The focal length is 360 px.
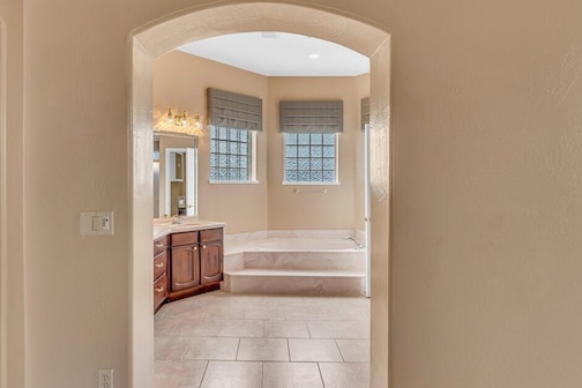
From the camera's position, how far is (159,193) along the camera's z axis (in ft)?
14.6

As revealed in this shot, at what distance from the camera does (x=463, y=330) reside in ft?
5.97

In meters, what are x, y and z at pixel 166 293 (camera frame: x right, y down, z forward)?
(-1.38, 1.11, 3.89)

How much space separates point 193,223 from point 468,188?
3447 mm

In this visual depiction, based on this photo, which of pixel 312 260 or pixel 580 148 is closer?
pixel 580 148

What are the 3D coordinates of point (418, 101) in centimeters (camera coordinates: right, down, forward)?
(61, -45, 178)

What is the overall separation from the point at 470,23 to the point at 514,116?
1.62 feet

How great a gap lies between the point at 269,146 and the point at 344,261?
226 cm

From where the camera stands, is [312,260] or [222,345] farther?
[312,260]

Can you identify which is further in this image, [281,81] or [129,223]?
[281,81]

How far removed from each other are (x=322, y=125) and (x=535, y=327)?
4.43 m

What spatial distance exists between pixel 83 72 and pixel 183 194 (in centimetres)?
312

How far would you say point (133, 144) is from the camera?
5.70ft

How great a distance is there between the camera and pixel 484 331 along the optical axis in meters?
1.82

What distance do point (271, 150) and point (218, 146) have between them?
3.26 feet

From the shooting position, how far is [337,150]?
6.02m

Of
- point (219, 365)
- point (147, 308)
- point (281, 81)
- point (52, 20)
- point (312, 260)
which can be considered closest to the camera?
point (52, 20)

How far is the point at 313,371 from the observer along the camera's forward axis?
2.64 m

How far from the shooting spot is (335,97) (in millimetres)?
5916

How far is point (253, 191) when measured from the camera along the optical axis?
571cm

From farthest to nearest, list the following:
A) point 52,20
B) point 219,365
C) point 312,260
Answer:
point 312,260, point 219,365, point 52,20

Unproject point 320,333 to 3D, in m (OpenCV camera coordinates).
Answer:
(0.26, 1.26, 3.31)

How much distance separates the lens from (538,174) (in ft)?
5.97
